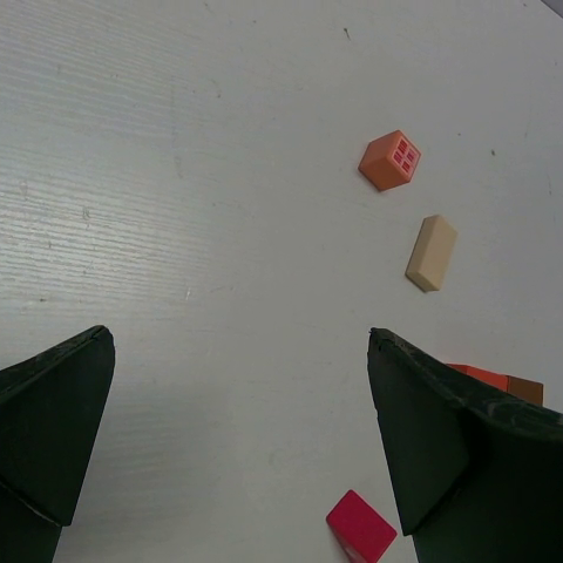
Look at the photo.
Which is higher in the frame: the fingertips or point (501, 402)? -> the fingertips
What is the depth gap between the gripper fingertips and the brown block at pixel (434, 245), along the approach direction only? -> around 0.188 metres
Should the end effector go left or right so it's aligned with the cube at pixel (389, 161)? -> right
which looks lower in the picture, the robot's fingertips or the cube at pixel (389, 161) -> the robot's fingertips
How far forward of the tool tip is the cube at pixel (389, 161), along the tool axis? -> around 0.207 metres
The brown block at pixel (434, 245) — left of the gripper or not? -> no
